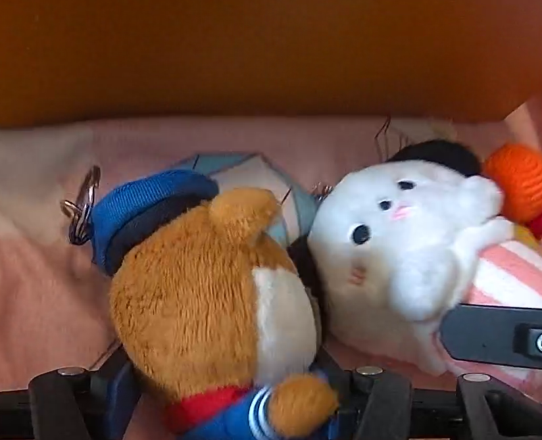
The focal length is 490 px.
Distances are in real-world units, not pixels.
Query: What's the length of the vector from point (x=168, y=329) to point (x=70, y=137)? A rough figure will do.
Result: 10 cm.
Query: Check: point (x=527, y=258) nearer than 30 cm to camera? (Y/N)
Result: Y.
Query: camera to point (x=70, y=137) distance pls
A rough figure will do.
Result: 19 cm.
